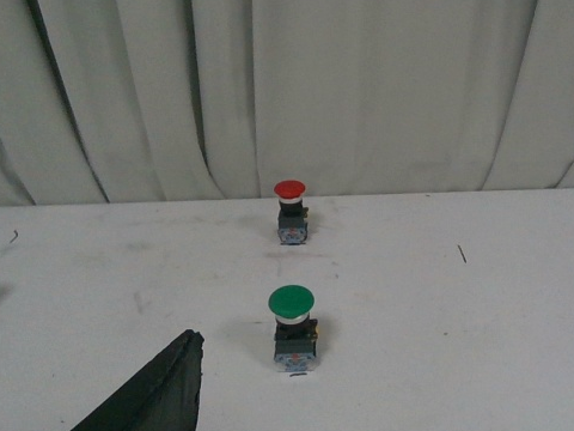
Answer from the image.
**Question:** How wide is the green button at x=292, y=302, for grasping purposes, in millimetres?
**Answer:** 37

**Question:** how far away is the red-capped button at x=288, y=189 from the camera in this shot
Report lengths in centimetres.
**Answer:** 58.1

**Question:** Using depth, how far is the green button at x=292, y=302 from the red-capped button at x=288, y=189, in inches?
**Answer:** 8.3

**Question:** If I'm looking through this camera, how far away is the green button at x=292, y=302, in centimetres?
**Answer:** 40.1

